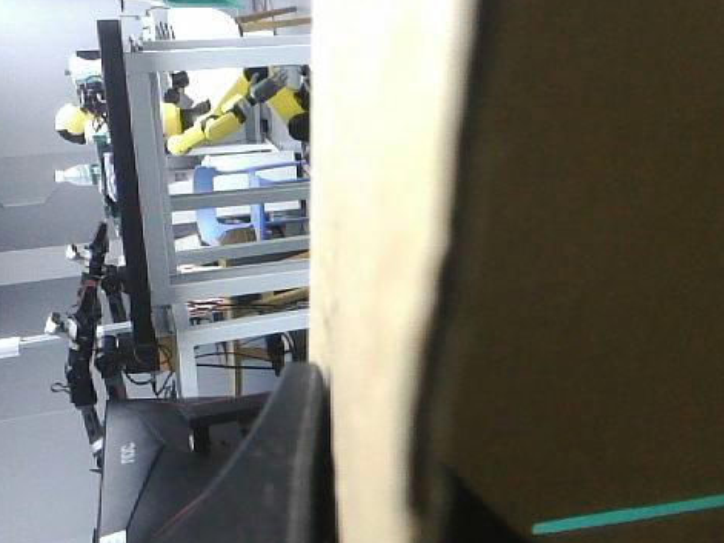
How far is point (160, 185) from where the picture was taken?
Options: 0.9 m | 1.8 m
1.8 m
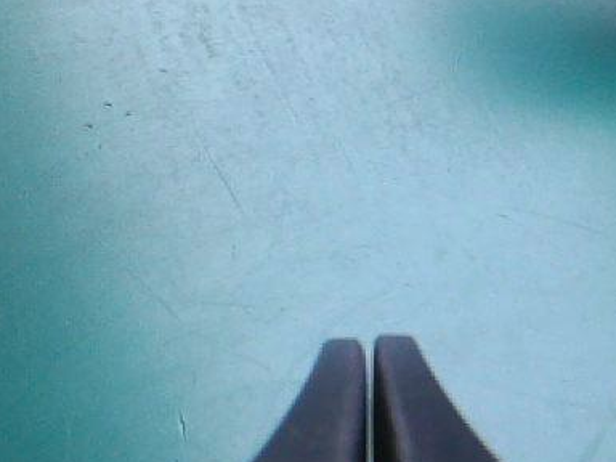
How far is point (470, 191) from where the picture was taken?
Options: 0.3 m | 0.2 m | 0.6 m
0.3 m
